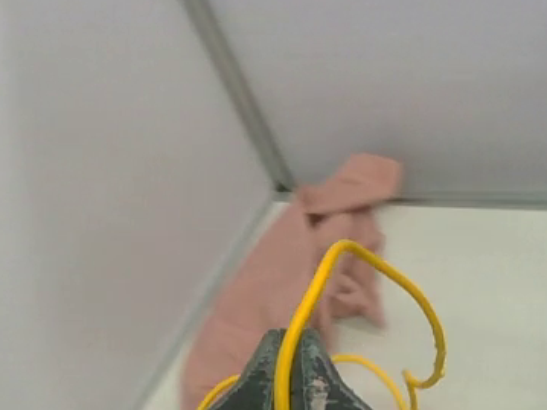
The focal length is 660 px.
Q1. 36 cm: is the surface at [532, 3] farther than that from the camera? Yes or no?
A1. yes

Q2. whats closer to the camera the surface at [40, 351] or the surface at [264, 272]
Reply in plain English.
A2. It looks like the surface at [40, 351] is nearer.

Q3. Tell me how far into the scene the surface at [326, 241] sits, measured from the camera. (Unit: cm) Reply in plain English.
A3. Somewhere near 94.1 cm.

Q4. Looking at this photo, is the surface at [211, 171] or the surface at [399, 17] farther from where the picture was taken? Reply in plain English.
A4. The surface at [211, 171] sits farther back.

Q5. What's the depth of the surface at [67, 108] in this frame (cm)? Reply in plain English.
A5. 83.4 cm, roughly.

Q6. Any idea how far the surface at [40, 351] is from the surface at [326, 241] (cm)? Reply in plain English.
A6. Around 40.7 cm, point to point.

